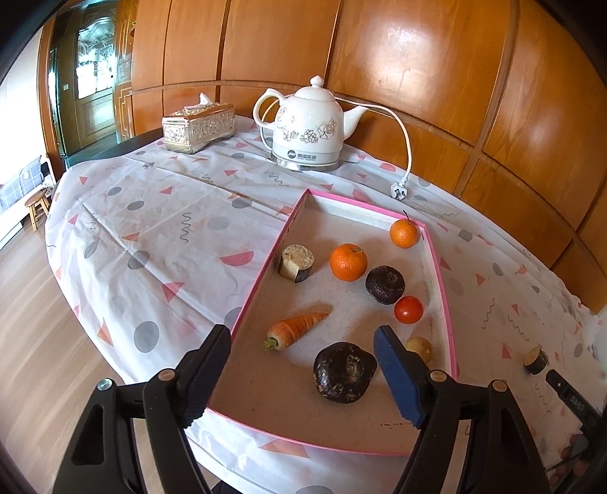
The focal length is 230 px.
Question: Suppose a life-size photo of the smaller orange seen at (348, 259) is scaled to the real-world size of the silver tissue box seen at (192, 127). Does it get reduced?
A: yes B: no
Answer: B: no

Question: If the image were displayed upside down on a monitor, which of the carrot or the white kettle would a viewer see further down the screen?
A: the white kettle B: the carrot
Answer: A: the white kettle

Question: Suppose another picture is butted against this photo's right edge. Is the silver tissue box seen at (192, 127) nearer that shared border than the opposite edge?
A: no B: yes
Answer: A: no

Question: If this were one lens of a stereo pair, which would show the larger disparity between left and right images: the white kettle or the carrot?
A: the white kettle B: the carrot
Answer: B: the carrot

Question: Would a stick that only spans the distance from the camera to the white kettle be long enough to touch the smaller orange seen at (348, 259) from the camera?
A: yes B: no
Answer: A: yes

